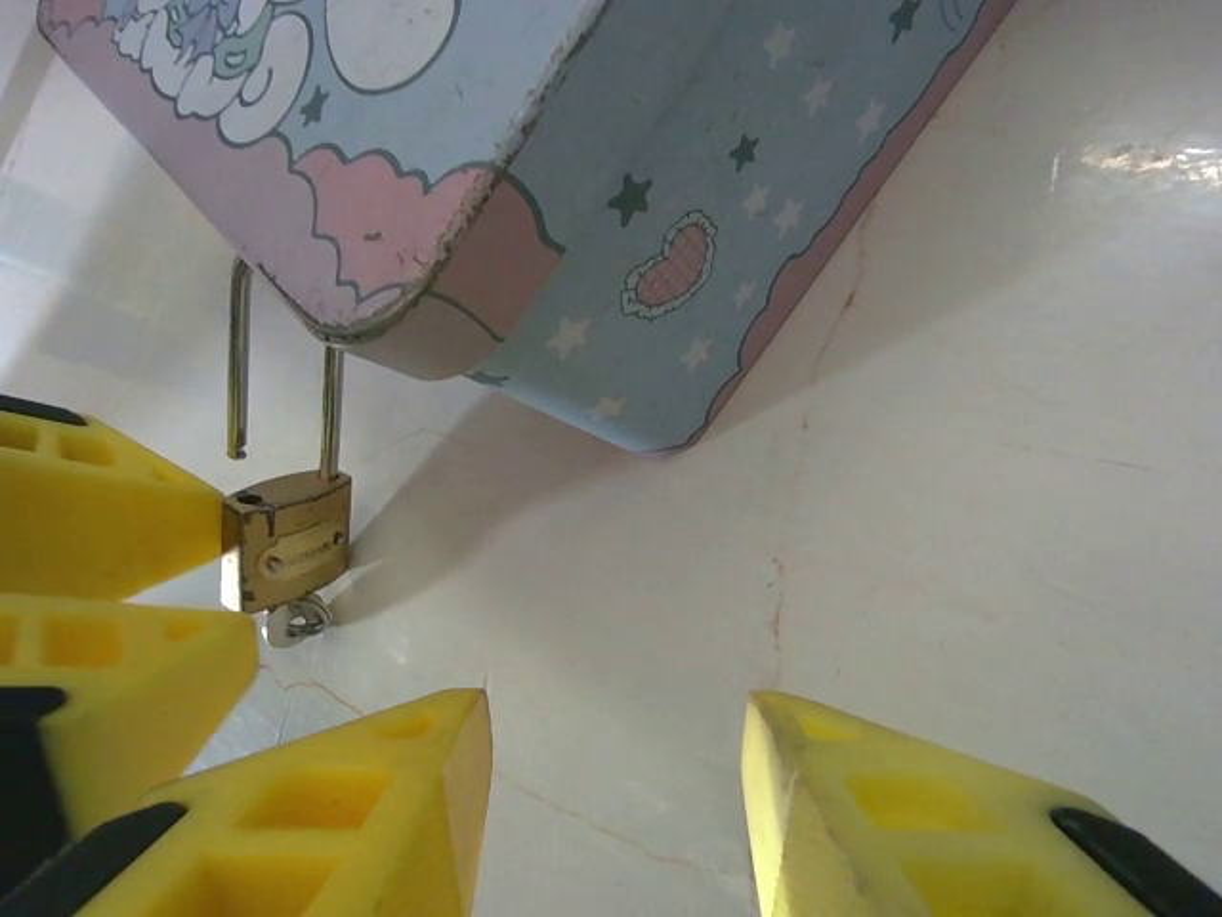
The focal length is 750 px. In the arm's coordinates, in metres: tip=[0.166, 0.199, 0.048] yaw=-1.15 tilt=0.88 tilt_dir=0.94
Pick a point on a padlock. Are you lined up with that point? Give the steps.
Padlock: at (285, 545)
Spot straight below the gripper: (739, 711)
Error right in the image: about -0.097 m
Error up in the image: about 0.033 m
Image right, in the arm's axes = (cos(yaw), sin(yaw)) = (cos(-1.15), sin(-1.15)) = (0.408, -0.913)
Image up, in the arm's axes = (-sin(yaw), cos(yaw)) = (0.913, 0.408)
Move = error right * image right + error up * image up = -0.097 * (0.408, -0.913) + 0.033 * (0.913, 0.408) = (-0.009, 0.102) m
Target = tip + move = (0.166, 0.199) + (-0.009, 0.102) = (0.157, 0.301) m
Distance to move = sqrt((-0.009)^2 + 0.102^2) = 0.102 m
Lined up (within 0.02 m)? 0.102 >= 0.02, so no
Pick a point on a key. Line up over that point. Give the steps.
Key: at (296, 616)
Spot straight below the gripper: (739, 711)
Error right in the image: about -0.109 m
Error up in the image: about 0.018 m
Image right, in the arm's axes = (cos(yaw), sin(yaw)) = (cos(-1.15), sin(-1.15)) = (0.408, -0.913)
Image up, in the arm's axes = (-sin(yaw), cos(yaw)) = (0.913, 0.408)
Move = error right * image right + error up * image up = -0.109 * (0.408, -0.913) + 0.018 * (0.913, 0.408) = (-0.028, 0.107) m
Target = tip + move = (0.166, 0.199) + (-0.028, 0.107) = (0.138, 0.306) m
Distance to move = sqrt((-0.028)^2 + 0.107^2) = 0.111 m
Lined up before the move (within 0.02 m)? 0.111 >= 0.02, so no
